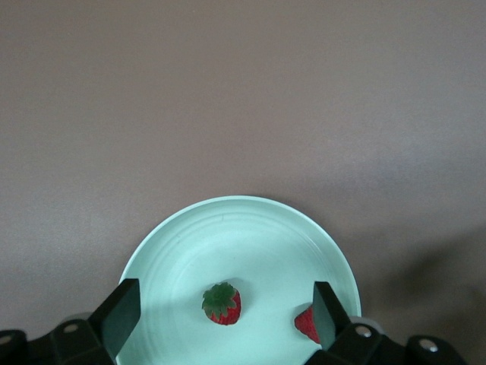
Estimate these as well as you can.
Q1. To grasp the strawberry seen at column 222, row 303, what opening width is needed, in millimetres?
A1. Roughly 30 millimetres.

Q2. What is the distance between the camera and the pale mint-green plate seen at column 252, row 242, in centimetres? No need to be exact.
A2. Roughly 26 centimetres.

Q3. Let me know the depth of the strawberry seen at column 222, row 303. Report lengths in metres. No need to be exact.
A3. Roughly 0.23 metres.

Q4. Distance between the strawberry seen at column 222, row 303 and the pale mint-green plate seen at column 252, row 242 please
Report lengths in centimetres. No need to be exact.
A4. Roughly 6 centimetres.

